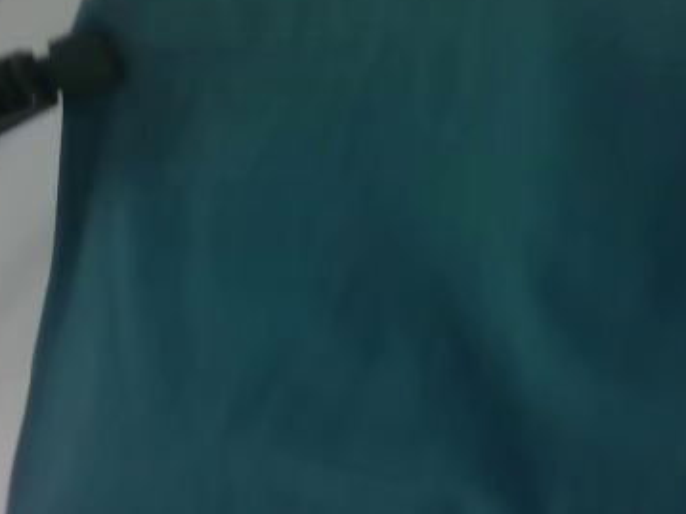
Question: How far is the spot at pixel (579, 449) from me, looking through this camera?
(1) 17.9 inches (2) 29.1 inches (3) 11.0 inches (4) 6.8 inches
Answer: (3)

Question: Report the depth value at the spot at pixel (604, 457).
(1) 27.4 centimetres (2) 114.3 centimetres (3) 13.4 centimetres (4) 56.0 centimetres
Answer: (1)

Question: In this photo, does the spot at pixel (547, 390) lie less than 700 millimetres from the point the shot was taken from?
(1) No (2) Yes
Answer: (2)

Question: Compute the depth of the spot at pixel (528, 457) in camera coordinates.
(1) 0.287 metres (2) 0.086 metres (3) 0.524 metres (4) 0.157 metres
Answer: (1)

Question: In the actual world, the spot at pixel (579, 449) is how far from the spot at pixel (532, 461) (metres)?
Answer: 0.013 metres

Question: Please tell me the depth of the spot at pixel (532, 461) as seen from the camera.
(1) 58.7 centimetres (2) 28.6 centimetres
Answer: (2)

